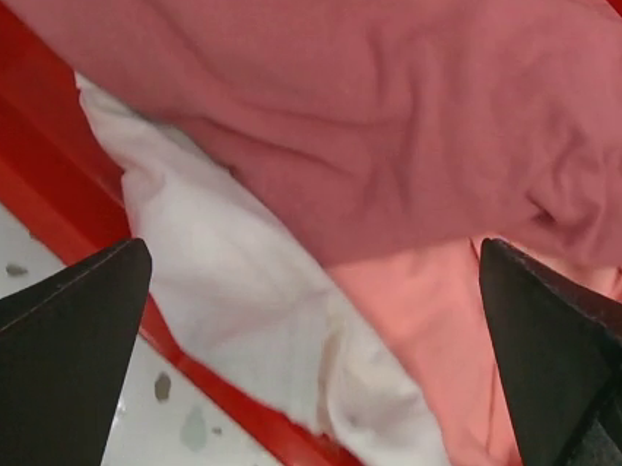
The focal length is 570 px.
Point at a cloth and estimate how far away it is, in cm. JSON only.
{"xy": [251, 307], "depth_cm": 21.8}
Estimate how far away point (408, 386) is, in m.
0.23
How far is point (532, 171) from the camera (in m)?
0.26
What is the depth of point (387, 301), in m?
0.26
